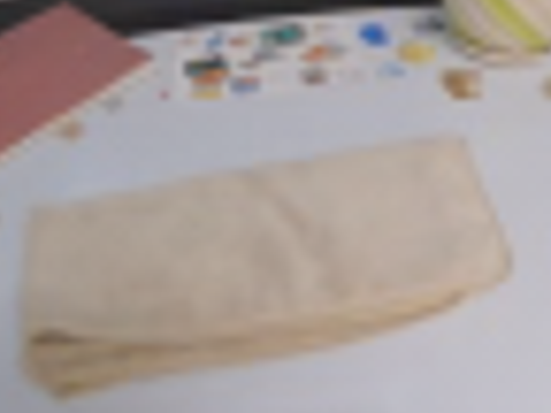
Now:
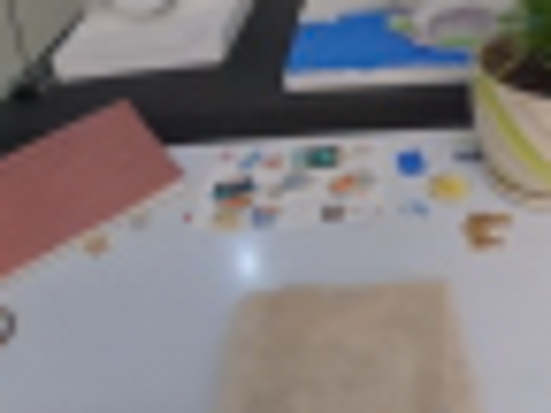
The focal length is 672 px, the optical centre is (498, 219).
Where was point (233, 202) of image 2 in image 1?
[208, 77]
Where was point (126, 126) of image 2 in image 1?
[73, 24]
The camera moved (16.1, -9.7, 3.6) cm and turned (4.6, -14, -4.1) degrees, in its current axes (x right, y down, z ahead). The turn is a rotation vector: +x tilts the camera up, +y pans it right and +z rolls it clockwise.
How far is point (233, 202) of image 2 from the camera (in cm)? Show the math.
Same point in image 1: (208, 77)
Lens distortion: too large to triangulate
Estimated depth ≈ 70.9 cm
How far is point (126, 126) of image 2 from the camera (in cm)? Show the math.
Same point in image 1: (73, 24)
Lens distortion: too large to triangulate
Estimated depth ≈ 80.2 cm
